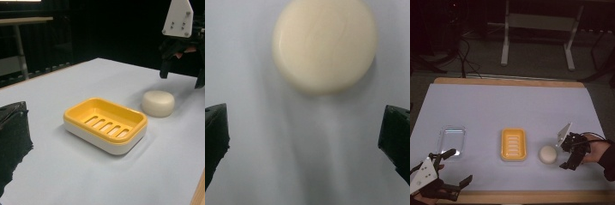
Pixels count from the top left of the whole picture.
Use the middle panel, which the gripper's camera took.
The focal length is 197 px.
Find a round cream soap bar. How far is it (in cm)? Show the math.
Pixel: (324, 43)
Opposite edges: (273, 46), (376, 46)
Apparent size = 376 - 273 = 103 px
Physical size ≈ 6.2 cm
Depth = focal length * physical size / apparent size = 197 * 6.2 / 103 = 11.9 cm
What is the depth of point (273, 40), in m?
0.122
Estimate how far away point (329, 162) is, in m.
0.161
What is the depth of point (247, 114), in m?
0.158
